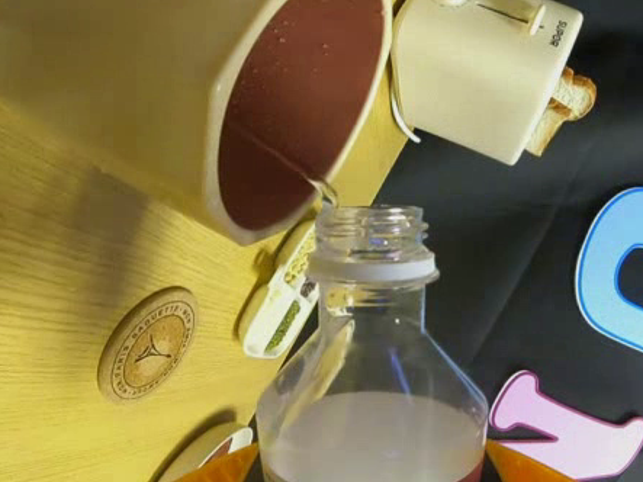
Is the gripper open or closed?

Closed around the bottle

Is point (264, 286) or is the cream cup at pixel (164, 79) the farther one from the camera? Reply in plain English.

The more distant is point (264, 286).

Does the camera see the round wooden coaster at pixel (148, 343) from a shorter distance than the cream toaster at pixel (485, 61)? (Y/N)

Y.

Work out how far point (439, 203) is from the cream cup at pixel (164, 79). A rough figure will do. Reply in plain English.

722 mm or so.

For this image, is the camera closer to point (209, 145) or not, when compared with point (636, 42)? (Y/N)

Y.

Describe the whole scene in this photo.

A clear plastic bottle with cloudy liquid in it is held tilted over a container with a reddish-brown inside, and liquid runs from its mouth. Around it on a wooden surface are a round cork-coloured disc with an Eiffel Tower design and a long white dish with small pieces of food. Beyond, against a black surface, are a cream toaster with bread and some blue and pink shapes.

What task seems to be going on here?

Pouring liquid from a bottle into a container

